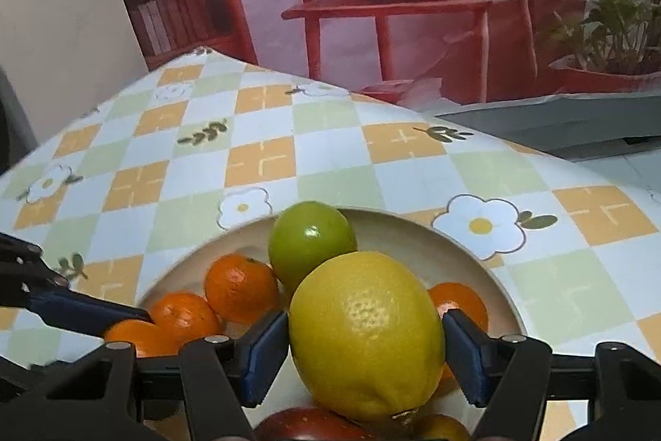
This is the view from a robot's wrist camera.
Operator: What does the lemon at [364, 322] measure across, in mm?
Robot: Somewhere near 45 mm.
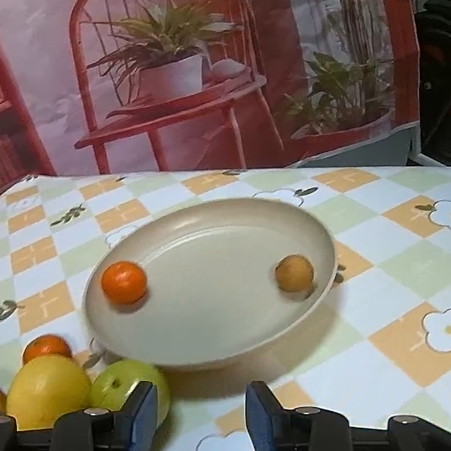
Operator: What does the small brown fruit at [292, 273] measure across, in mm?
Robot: Somewhere near 27 mm.
